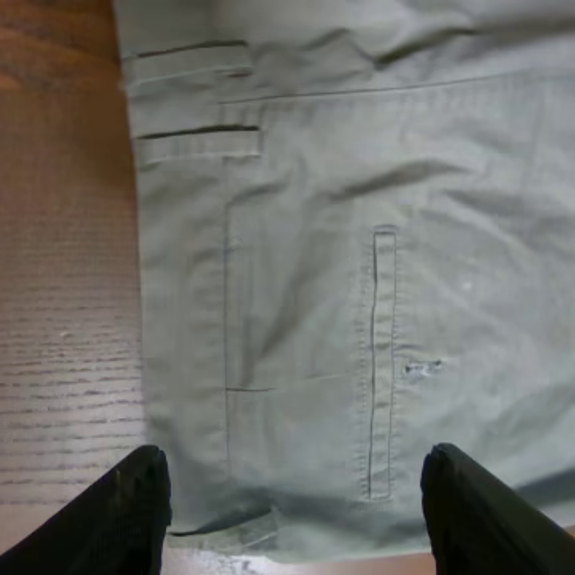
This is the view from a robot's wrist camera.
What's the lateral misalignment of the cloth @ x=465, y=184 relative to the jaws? 8.3 centimeters right
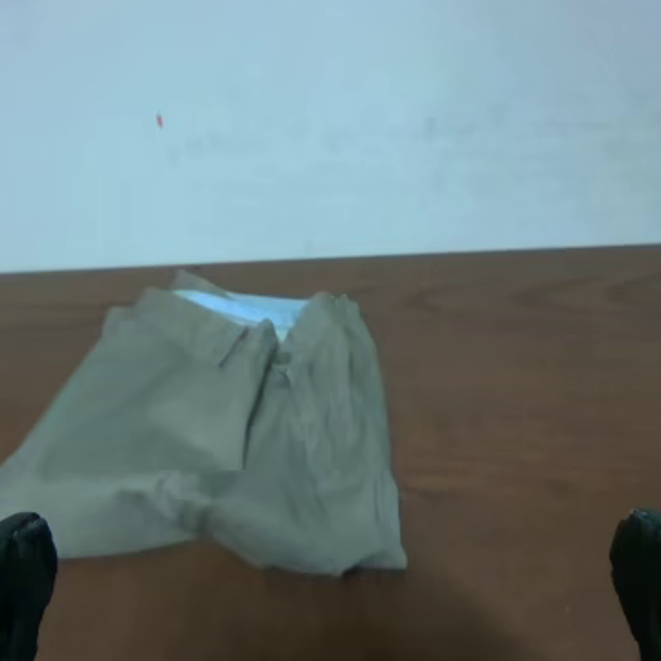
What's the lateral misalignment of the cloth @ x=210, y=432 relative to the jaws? 8.7 centimeters left
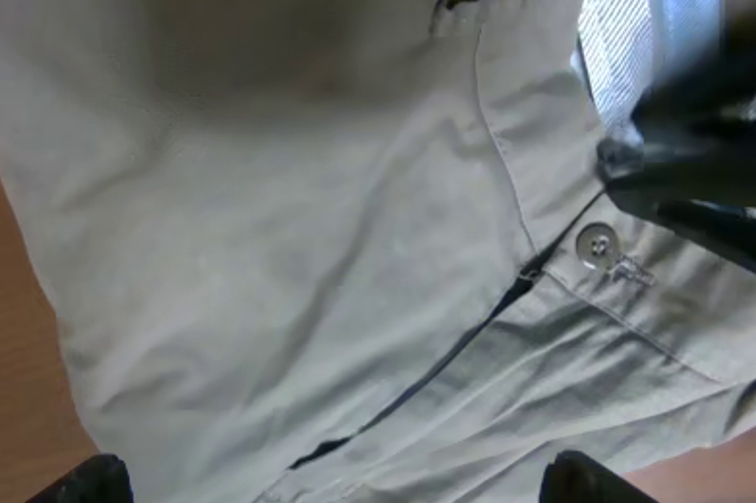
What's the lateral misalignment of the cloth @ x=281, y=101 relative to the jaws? 1.6 centimeters left
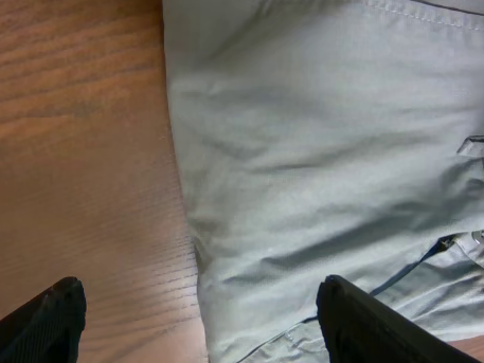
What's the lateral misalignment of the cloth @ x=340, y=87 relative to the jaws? 9.2 centimeters right
